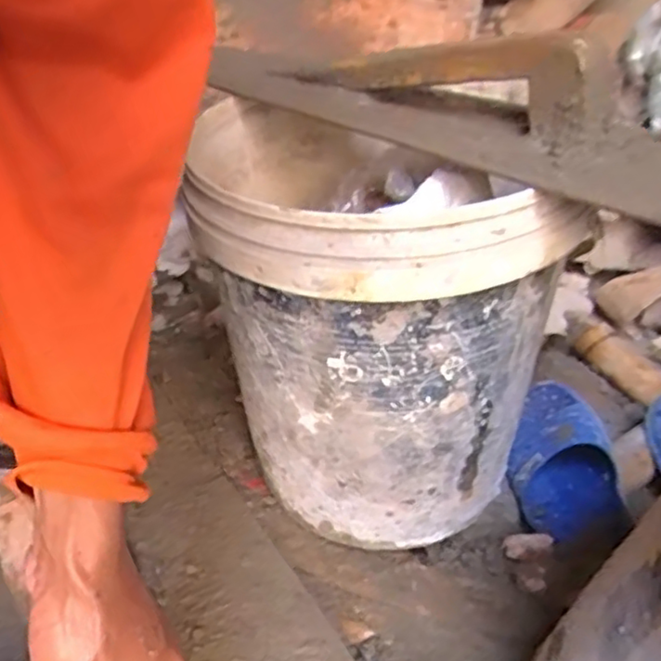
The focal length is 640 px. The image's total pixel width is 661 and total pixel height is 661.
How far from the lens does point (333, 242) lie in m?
0.404

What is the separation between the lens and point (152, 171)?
25.9cm

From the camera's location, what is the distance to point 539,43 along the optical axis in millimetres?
409

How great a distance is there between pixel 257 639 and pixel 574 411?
0.391 metres

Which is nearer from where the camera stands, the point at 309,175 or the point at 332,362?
the point at 332,362

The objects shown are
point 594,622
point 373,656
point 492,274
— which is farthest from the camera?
point 373,656

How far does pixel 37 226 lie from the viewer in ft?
0.847

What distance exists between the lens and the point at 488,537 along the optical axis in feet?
2.168

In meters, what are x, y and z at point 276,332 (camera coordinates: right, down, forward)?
(-0.042, 0.003, 0.477)

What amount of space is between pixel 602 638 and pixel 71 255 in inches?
12.24

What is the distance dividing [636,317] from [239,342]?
0.585m

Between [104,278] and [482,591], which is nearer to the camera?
[104,278]

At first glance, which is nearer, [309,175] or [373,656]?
[373,656]

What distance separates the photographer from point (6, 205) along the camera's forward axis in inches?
10.17

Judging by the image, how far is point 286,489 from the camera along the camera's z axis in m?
0.617

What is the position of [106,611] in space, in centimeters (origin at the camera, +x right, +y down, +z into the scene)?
(-10.5, 13.2, 28.7)

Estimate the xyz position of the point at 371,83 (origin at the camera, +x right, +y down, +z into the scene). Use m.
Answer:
(0.029, -0.186, 0.502)

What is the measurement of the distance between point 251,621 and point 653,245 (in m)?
0.719

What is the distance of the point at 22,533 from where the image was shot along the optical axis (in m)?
0.524

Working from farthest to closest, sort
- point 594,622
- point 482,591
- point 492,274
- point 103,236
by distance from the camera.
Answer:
point 482,591 > point 492,274 > point 594,622 > point 103,236

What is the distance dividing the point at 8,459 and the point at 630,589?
0.474 meters

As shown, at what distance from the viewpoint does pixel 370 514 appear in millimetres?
587

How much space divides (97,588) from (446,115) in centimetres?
37.8
